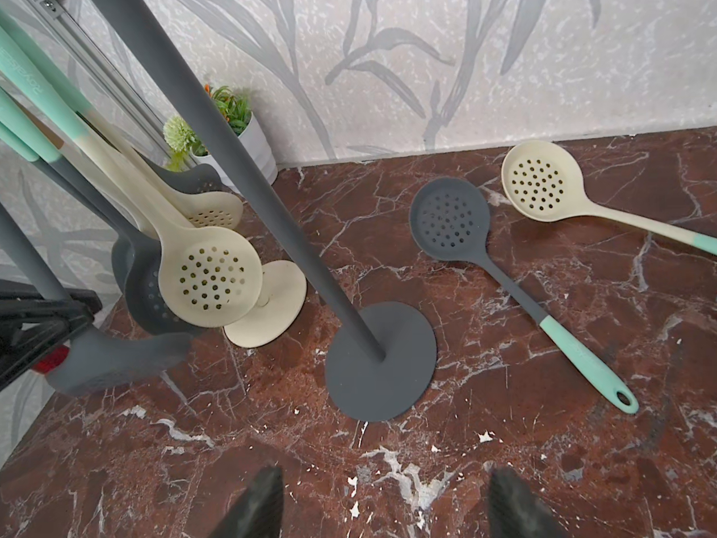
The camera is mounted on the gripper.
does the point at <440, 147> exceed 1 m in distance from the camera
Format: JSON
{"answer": false}
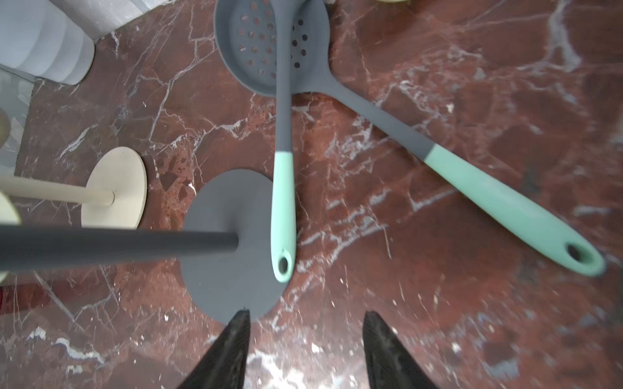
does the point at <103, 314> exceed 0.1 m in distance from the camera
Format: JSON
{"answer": true}
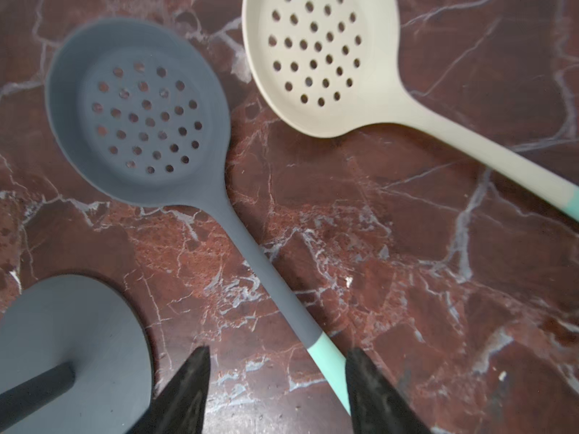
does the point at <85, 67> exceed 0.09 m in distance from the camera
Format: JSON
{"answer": true}
